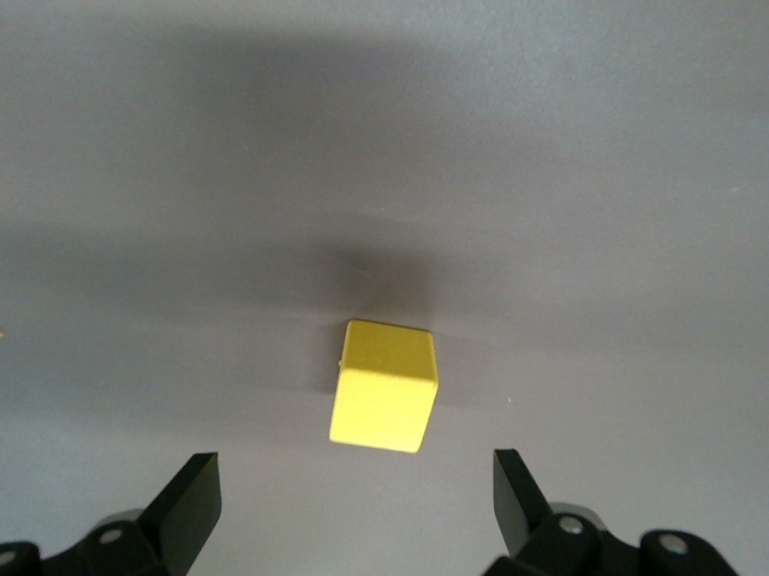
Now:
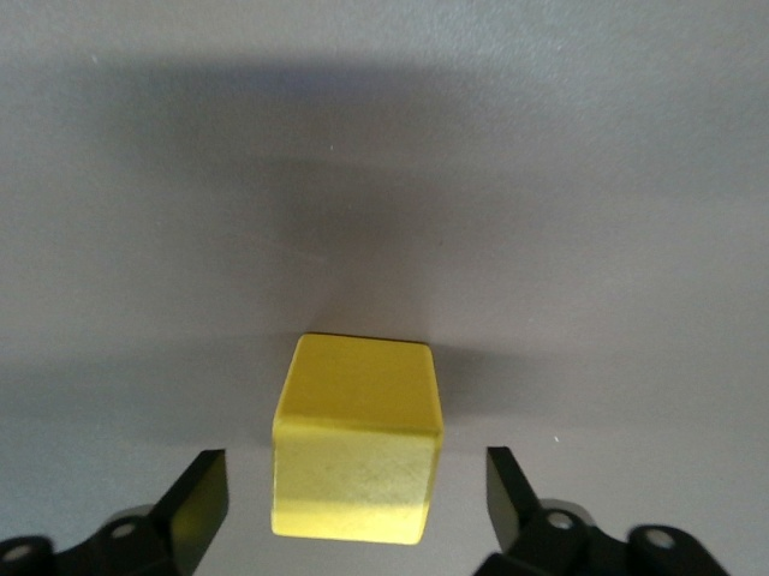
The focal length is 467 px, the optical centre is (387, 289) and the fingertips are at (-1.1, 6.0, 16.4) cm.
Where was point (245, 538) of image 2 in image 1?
[307, 447]
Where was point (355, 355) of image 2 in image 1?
[385, 335]
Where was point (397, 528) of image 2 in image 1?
[406, 440]
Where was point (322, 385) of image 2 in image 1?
[366, 353]
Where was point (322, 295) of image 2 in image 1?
[365, 296]
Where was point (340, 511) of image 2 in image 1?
[372, 427]
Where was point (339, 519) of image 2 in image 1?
[371, 432]
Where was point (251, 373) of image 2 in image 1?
[314, 342]
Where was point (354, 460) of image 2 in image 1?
[384, 398]
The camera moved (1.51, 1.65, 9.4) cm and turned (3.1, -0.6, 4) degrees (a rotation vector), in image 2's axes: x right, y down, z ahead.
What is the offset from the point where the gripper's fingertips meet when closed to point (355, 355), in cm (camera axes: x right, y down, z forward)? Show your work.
In image 1: (385, 335)
Lens distortion: small
Without the rotation = (385, 335) rotated by (-3.1, 0.6, -4) degrees = (394, 361)
Shift in x = 394 − 355 = 39 px
Pixels from centre = 394 − 387 = 7 px
Depth = (focal length × move right − pixels from centre × move ahead) / shift = (467 × 1.51 − 7 × 9.4) / 39 = (705.17 − 65.8) / 39 = 639.37 / 39 = 16.4 cm
Right of the camera = (x − centre x) × depth / focal length = (355 − 387) × 16.4 / 467 = -1.1 cm
Down from the camera = (y − centre y) × depth / focal length = (355 − 289) × 16.4 / 467 = 2.3 cm
Offset = (right, down, depth) − fingertips = (-1.1, 2.3, 16.4) − (-1.1, 6.0, 16.4) = (0.0, -3.7, 0.0) cm
Between the fingers? no
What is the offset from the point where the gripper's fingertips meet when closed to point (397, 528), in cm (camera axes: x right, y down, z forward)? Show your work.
In image 1: (406, 440)
Lens distortion: small
Without the rotation = (406, 440) rotated by (-3.1, 0.6, -4) degrees = (423, 467)
Shift in y = 467 − 528 = -61 px
Pixels from centre = 467 − 289 = 178 px
Depth = (focal length × move down − pixels from centre × move ahead) / shift = (467 × 1.65 − 178 × 9.4) / (-61) = (770.55 − 1673.2) / (-61) = -902.65 / (-61) = 14.8 cm
Right of the camera = (x − centre x) × depth / focal length = (397 − 387) × 14.8 / 467 = 0.3 cm
Down from the camera = (y − centre y) × depth / focal length = (528 − 289) × 14.8 / 467 = 7.6 cm
Offset = (right, down, depth) − fingertips = (0.3, 7.6, 14.8) − (-1.1, 6.0, 16.4) = (1.4, 1.6, -1.6) cm
Between the fingers? maybe
